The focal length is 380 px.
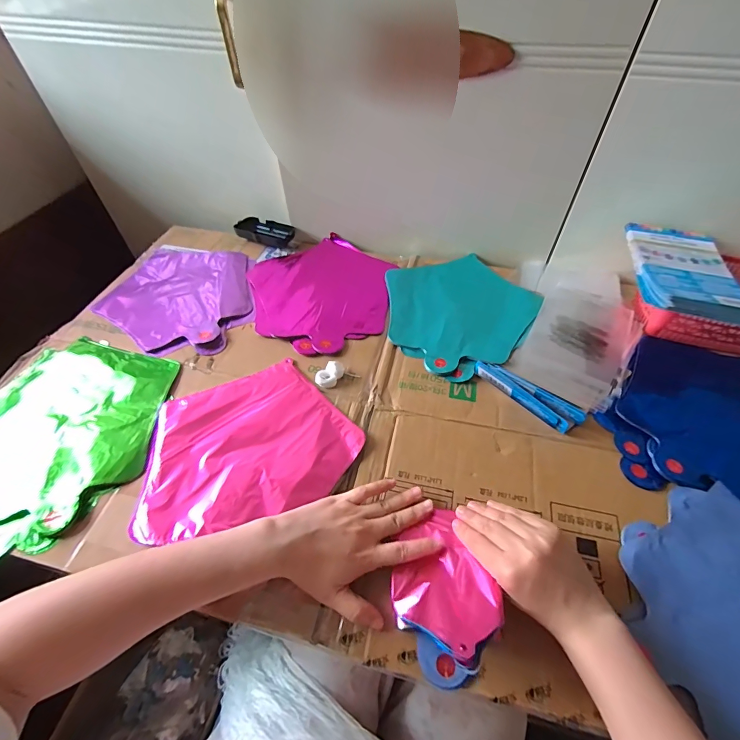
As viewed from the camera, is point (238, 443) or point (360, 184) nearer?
point (238, 443)

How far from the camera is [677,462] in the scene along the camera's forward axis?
41.1cm

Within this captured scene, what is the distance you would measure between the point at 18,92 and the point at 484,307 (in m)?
1.16

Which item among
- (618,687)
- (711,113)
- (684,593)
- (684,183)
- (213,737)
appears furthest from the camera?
(684,183)

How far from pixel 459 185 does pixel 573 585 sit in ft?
1.97

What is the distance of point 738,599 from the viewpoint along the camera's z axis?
339mm

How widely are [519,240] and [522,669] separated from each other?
61.5 cm

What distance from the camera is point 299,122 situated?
23.29 inches

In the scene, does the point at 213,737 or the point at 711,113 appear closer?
the point at 213,737

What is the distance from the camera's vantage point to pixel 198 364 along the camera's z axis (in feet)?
1.70

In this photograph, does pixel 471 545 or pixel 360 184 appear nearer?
pixel 471 545

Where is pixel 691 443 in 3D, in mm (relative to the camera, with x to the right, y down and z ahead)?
(362, 82, 429)

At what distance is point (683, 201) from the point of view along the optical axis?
1.892 feet

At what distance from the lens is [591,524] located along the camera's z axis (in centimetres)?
38.2

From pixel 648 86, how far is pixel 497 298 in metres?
0.34

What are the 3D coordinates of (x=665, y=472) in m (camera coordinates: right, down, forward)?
(0.316, 0.109, 0.407)

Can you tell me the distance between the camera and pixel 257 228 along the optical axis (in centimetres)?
73.5

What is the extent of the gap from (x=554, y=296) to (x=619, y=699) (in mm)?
493

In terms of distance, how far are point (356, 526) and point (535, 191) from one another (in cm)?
61.7

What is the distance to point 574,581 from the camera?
302 millimetres

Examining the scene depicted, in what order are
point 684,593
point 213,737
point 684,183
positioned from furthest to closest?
1. point 684,183
2. point 213,737
3. point 684,593

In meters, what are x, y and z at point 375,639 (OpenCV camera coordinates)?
(0.004, 0.233, 0.329)

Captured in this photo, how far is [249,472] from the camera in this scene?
413mm
